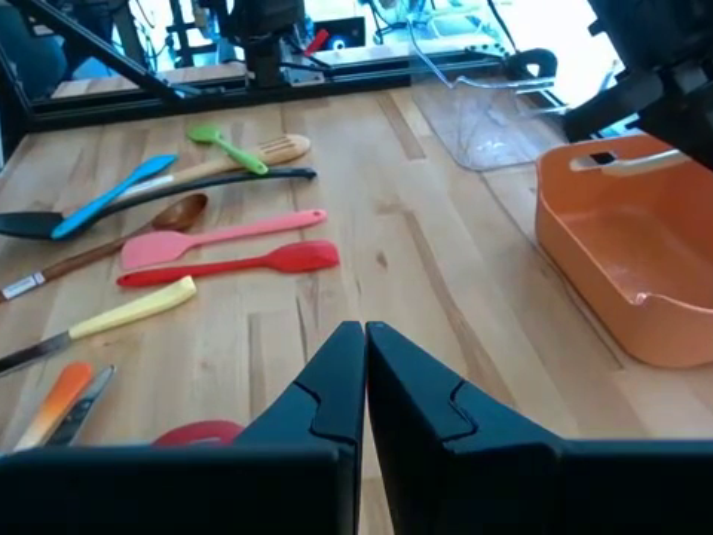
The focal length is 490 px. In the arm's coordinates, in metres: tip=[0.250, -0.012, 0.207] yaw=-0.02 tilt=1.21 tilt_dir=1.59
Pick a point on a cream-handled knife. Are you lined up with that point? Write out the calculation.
Cream-handled knife: at (128, 311)
Where the gripper would land, going straight down: below the picture
Error right in the picture: about -0.203 m
Error up in the picture: about 0.215 m
Picture right, in the arm's axes = (cos(yaw), sin(yaw)) = (cos(-0.02), sin(-0.02)) = (1.000, -0.020)
Picture up, in the arm's axes = (-sin(yaw), cos(yaw)) = (0.020, 1.000)
Move = error right * picture right + error up * picture up = -0.203 * (1.000, -0.020) + 0.215 * (0.020, 1.000) = (-0.199, 0.219) m
New position = tip + move = (0.250, -0.012) + (-0.199, 0.219) = (0.051, 0.207) m
Length of the move = sqrt((-0.199)^2 + 0.219^2) = 0.296 m
Lined up (within 0.02 m)? 0.296 >= 0.02, so no
